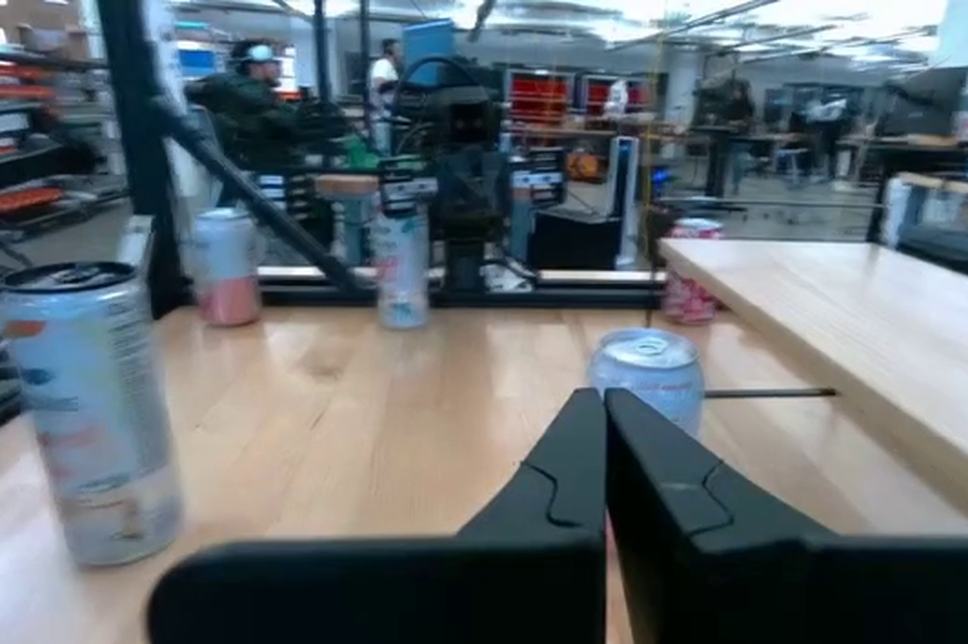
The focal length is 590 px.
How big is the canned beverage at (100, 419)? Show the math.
Physical size ≈ 15.9 cm
Edges: (64, 264), (133, 558)
Size in pixels = sqrt((133 - 64)^2 + (558 - 264)^2) = 302 px
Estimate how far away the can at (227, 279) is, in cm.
65.6
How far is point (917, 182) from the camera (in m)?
2.072
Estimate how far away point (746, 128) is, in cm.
330.3
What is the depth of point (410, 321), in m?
0.667
